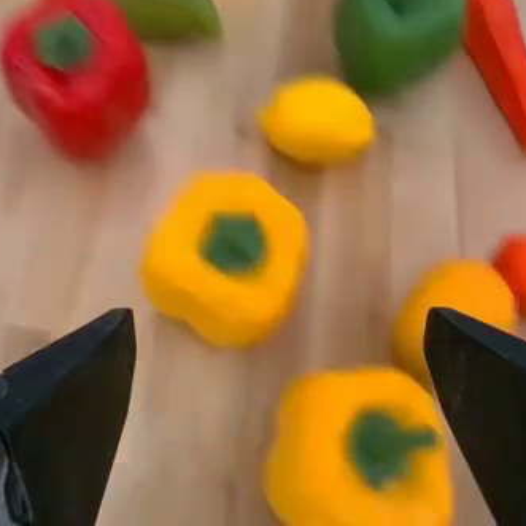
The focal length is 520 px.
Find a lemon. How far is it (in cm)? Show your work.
Location: (315, 115)
Edges: (259, 119), (372, 119)
Apparent span = 372 - 259 = 113 px
Actual span ≈ 6.7 cm
Distance = focal length * actual span / apparent span = 520 * 6.7 / 113 = 30.8 cm
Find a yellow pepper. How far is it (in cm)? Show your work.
Location: (358, 461)
Edges: (272, 446), (442, 446)
Apparent span = 442 - 272 = 170 px
Actual span ≈ 6.8 cm
Distance = focal length * actual span / apparent span = 520 * 6.8 / 170 = 20.8 cm
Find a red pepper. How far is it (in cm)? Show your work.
Location: (72, 51)
Edges: (24, 112), (131, 32)
Apparent span = sqrt((131 - 24)^2 + (112 - 32)^2) = 134 px
Actual span ≈ 6.9 cm
Distance = focal length * actual span / apparent span = 520 * 6.9 / 134 = 26.8 cm
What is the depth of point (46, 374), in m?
0.07
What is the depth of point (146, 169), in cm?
31.8
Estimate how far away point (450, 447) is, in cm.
27.1
